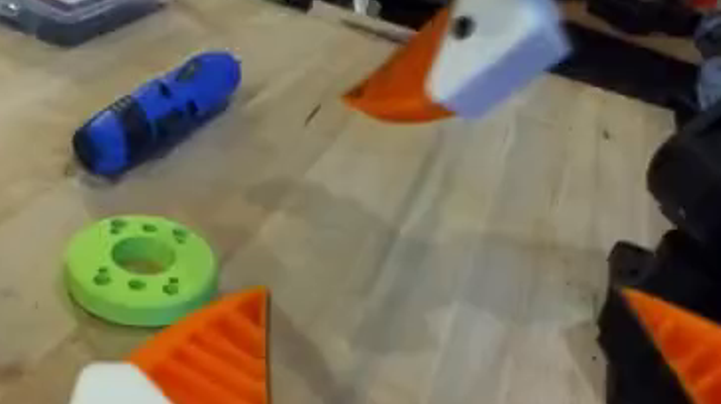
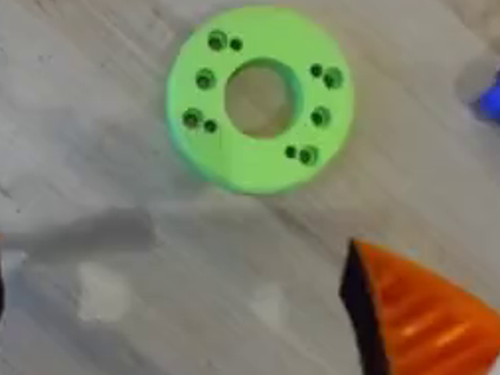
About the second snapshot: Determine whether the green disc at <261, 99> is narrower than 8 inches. yes
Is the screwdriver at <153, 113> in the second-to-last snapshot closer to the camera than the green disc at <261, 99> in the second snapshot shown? no
